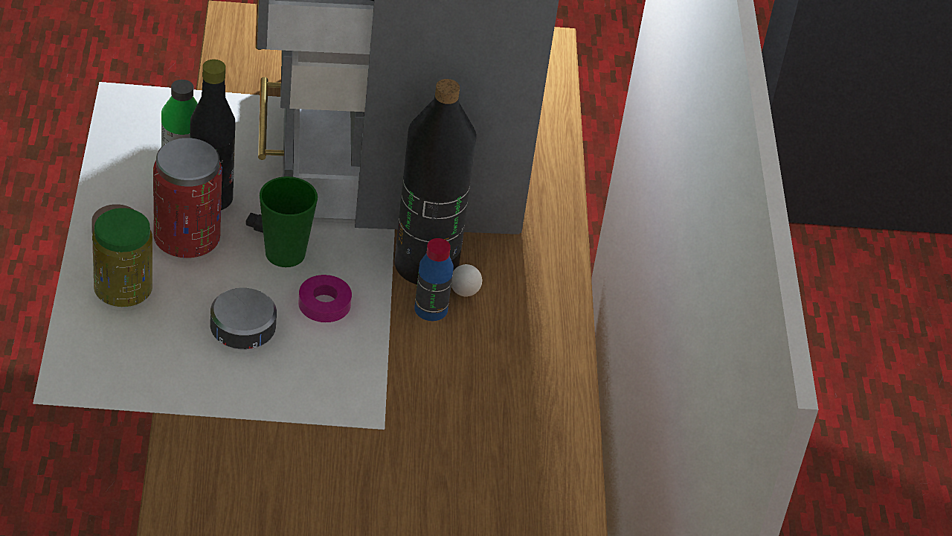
[request] Please tell me the depth of the ball at (x=466, y=280) as seen from the camera. [meters]
[reply] 2.89 m.
[request] How far are the point at (x=51, y=137) and the ball at (x=466, y=280) from each other? [meters]
[reply] 1.45 m.
[request] Camera distance of the jar at (x=187, y=198)? [meters]
[reply] 2.83 m.
[request] How far do you reckon the point at (x=317, y=288) is from the bottle at (x=435, y=180)? [meters]
[reply] 0.23 m.
